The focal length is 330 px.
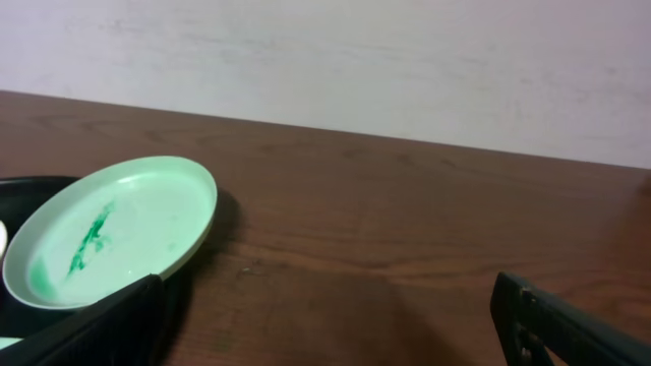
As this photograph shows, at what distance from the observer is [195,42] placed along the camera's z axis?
0.556 m

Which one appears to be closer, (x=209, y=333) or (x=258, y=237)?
(x=209, y=333)

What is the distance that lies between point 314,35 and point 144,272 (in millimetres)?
428

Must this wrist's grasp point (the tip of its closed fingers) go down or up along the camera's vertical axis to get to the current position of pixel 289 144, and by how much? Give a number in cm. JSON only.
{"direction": "up", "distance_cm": 9.7}

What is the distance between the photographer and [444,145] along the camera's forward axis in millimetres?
606

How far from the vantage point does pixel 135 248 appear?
11.93 inches

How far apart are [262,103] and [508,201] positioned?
1.417 feet

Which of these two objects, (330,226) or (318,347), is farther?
(330,226)

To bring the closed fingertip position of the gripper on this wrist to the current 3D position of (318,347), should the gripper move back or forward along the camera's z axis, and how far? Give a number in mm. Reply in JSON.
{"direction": "forward", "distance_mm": 167}

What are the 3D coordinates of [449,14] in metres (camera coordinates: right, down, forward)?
(0.194, -0.256, 0.501)

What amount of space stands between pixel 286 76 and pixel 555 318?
1.831ft

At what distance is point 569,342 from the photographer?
66 mm

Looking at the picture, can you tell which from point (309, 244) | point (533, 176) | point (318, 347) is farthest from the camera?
point (533, 176)

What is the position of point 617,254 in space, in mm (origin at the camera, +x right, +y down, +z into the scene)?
(352, 87, 389)

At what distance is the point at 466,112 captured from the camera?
0.576m

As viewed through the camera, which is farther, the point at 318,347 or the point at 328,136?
the point at 328,136

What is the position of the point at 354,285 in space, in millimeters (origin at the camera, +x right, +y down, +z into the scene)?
(31, 100, 318)

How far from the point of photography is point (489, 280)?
33.9 centimetres

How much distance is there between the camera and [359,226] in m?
0.393

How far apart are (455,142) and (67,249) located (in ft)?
1.920

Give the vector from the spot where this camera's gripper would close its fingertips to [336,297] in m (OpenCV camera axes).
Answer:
(0.013, 0.072, 0.208)

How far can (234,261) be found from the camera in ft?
1.081

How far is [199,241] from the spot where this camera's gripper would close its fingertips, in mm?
215

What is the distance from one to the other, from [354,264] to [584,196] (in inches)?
15.90

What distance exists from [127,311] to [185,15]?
22.74 inches

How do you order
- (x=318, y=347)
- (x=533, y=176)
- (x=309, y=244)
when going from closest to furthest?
(x=318, y=347) → (x=309, y=244) → (x=533, y=176)

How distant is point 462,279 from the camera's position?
336 millimetres
